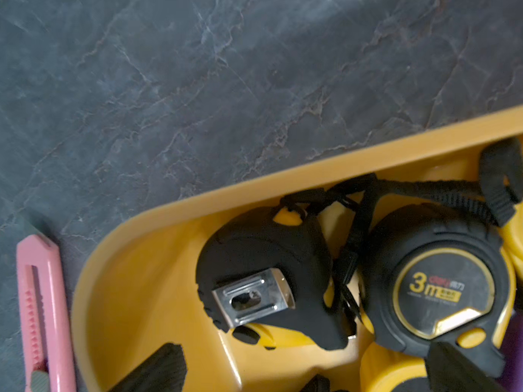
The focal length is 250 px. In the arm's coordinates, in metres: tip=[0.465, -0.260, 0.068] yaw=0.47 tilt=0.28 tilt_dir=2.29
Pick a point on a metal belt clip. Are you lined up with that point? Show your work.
Metal belt clip: at (268, 278)
Where the gripper would land: (302, 336)
Error right in the image ~ -0.014 m
Error up in the image ~ 0.025 m
Image right, in the arm's axes = (cos(yaw), sin(yaw)) = (cos(0.47), sin(0.47)) = (0.892, 0.453)
Image up, in the arm's axes = (-sin(yaw), cos(yaw)) = (-0.453, 0.892)
Move = error right * image right + error up * image up = -0.014 * (0.892, 0.453) + 0.025 * (-0.453, 0.892) = (-0.024, 0.016) m
Target = tip + move = (0.465, -0.260) + (-0.024, 0.016) = (0.441, -0.244) m
Length of the move = sqrt((-0.024)**2 + 0.016**2) = 0.029 m
Lined up (within 0.02 m)? 0.029 >= 0.02, so no
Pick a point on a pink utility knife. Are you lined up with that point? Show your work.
Pink utility knife: at (44, 322)
Where the gripper would land: (302, 336)
Error right in the image ~ -0.156 m
Error up in the image ~ -0.018 m, after correcting for the viewing angle (in raw pixels, the point is above the landing spot)
Image right, in the arm's axes = (cos(yaw), sin(yaw)) = (cos(0.47), sin(0.47)) = (0.892, 0.453)
Image up, in the arm's axes = (-sin(yaw), cos(yaw)) = (-0.453, 0.892)
Move = error right * image right + error up * image up = -0.156 * (0.892, 0.453) + (-0.018) * (-0.453, 0.892) = (-0.131, -0.087) m
Target = tip + move = (0.465, -0.260) + (-0.131, -0.087) = (0.334, -0.347) m
Length of the move = sqrt((-0.131)**2 + (-0.087)**2) = 0.157 m
Lined up (within 0.02 m)? 0.157 >= 0.02, so no
